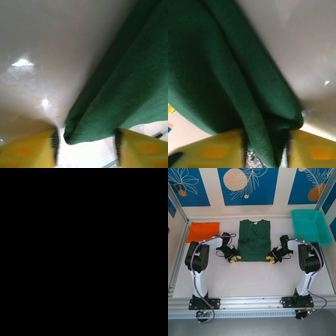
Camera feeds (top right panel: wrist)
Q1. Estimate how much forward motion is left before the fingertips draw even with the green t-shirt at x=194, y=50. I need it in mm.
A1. 6 mm

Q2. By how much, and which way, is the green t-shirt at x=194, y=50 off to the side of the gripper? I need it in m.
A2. Left by 0.035 m

